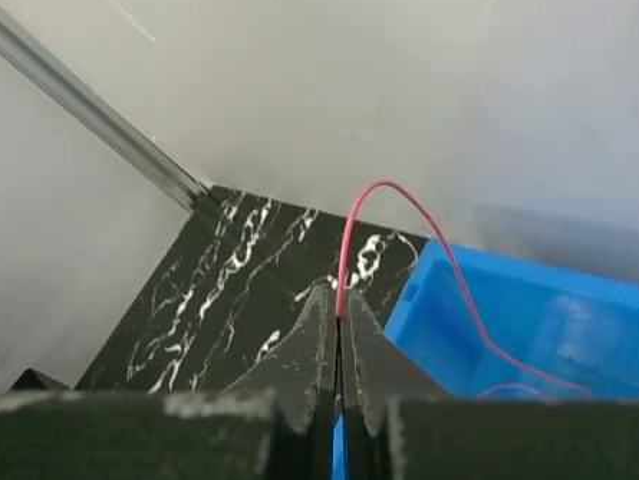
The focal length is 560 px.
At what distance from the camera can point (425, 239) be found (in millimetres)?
485

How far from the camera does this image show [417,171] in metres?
0.382

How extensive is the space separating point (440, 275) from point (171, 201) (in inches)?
18.61

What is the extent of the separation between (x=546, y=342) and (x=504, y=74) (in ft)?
0.614

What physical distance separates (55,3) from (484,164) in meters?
0.361

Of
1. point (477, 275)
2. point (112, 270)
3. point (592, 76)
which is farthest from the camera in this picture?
point (112, 270)

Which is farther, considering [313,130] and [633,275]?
[313,130]

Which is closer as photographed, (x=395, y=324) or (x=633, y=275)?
(x=395, y=324)

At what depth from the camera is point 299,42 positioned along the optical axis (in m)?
0.316

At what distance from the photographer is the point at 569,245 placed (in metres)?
0.363

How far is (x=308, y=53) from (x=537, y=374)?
0.834ft

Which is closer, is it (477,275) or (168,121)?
(477,275)

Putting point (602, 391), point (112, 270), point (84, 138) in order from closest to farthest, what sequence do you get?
point (602, 391), point (84, 138), point (112, 270)

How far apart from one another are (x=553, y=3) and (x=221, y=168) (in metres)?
0.463

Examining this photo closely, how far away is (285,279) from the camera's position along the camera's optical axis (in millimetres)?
548

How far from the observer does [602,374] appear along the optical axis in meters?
0.347

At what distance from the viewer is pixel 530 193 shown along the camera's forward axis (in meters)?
0.332

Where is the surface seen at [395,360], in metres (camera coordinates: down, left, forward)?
(0.020, -0.013, 0.095)

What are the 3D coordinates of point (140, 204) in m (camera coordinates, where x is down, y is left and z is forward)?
(-0.043, 0.219, 0.697)

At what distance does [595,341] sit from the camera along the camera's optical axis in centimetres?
31.5

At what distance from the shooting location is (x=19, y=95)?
1.898 ft

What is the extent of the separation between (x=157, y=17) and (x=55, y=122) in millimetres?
288

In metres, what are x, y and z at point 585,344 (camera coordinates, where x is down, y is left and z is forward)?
(0.062, -0.157, 0.326)
